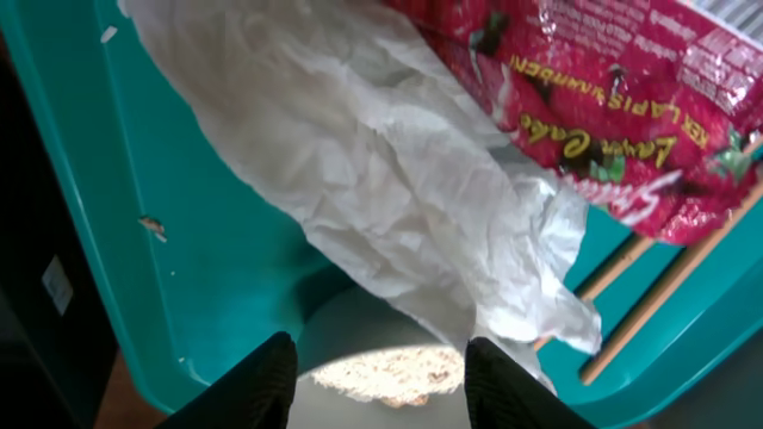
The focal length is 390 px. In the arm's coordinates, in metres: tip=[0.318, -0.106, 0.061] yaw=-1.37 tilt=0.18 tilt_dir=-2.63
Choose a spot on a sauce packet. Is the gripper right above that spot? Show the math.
Sauce packet: at (620, 107)
Going straight down, the gripper lands at: (375, 272)
Offset right in the picture ≈ 0.053 m
Offset up in the picture ≈ 0.054 m
Picture right, in the arm's axes = (cos(yaw), sin(yaw)) = (cos(-1.37), sin(-1.37)) = (0.199, -0.980)
Picture up, in the arm's axes = (-sin(yaw), cos(yaw)) = (0.980, 0.199)
Move = offset right × picture right + offset up × picture up = 0.053 × (0.199, -0.980) + 0.054 × (0.980, 0.199) = (0.063, -0.041) m
New position = tip + move = (0.318, -0.106) + (0.063, -0.041) = (0.381, -0.147) m
Length of the move = √(0.063² + (-0.041)²) = 0.075 m
Lined up (within 0.02 m)? 0.075 ≥ 0.02, so no
